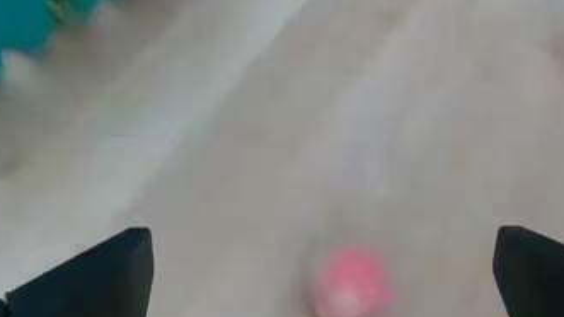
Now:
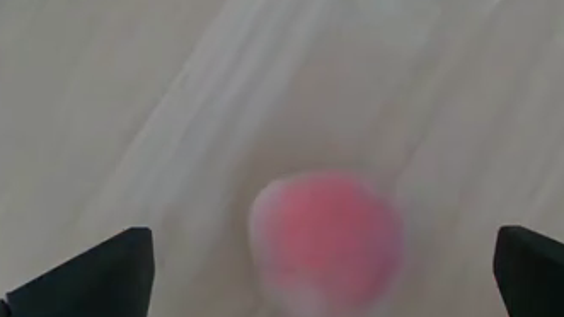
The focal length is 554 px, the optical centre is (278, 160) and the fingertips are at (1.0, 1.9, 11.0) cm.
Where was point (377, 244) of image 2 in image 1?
[380, 287]
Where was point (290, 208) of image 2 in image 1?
[337, 262]
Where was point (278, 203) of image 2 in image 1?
[330, 260]
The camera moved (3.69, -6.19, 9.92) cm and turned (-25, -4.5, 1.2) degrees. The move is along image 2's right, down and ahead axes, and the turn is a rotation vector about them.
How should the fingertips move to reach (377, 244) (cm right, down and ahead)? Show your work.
Same point in image 1: (380, 287)
Lens distortion: small
Corrected for the turn = (380, 287) rotated by (25, 4.5, -1.2) degrees = (426, 39)
Disparity in y = 39 - 244 = -205 px
Pixels from centre = 39 - 160 = -121 px
Depth = (focal length · move down - pixels from centre · move ahead) / disparity = (554 · (-6.19) - (-121) · 9.92) / (-205) = (-3429.26 - (-1200.32)) / (-205) = -2228.94 / (-205) = 10.9 cm
Right of the camera = (x - centre x) · depth / focal length = (377 - 278) · 10.9 / 554 = 1.9 cm
Down from the camera = (y - centre y) · depth / focal length = (244 - 160) · 10.9 / 554 = 1.7 cm
Offset = (right, down, depth) - fingertips = (1.9, 1.7, 10.9) - (1.0, 1.9, 11.0) = (0.9, -0.2, -0.1) cm
If I closed now, would that point be between the fingertips? yes
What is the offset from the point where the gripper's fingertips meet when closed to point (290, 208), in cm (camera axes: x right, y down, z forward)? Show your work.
Same point in image 1: (337, 262)
Lens distortion: small
Corrected for the turn = (337, 262) rotated by (25, 4.5, -1.2) degrees = (383, 14)
Disparity in y = 14 - 208 = -194 px
Pixels from centre = 14 - 160 = -146 px
Depth = (focal length · move down - pixels from centre · move ahead) / disparity = (554 · (-6.19) - (-146) · 9.92) / (-194) = (-3429.26 - (-1448.32)) / (-194) = -1980.94 / (-194) = 10.2 cm
Right of the camera = (x - centre x) · depth / focal length = (290 - 278) · 10.2 / 554 = 0.2 cm
Down from the camera = (y - centre y) · depth / focal length = (208 - 160) · 10.2 / 554 = 0.9 cm
Offset = (right, down, depth) - fingertips = (0.2, 0.9, 10.2) - (1.0, 1.9, 11.0) = (-0.8, -1.0, -0.8) cm
If I closed now, would that point be between the fingertips? maybe
